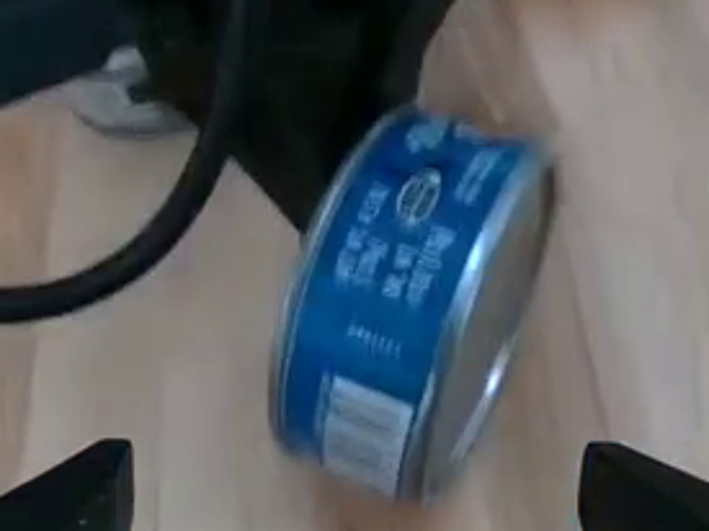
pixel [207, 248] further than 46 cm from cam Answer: no
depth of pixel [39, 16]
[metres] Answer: I'd say 0.139 m.
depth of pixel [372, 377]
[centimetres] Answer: Close to 15.9 cm.
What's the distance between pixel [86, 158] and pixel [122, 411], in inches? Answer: Just about 4.1 in.
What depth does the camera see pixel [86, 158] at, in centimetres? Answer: The depth is 29.9 cm.
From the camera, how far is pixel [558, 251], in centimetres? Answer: Roughly 24.6 cm.
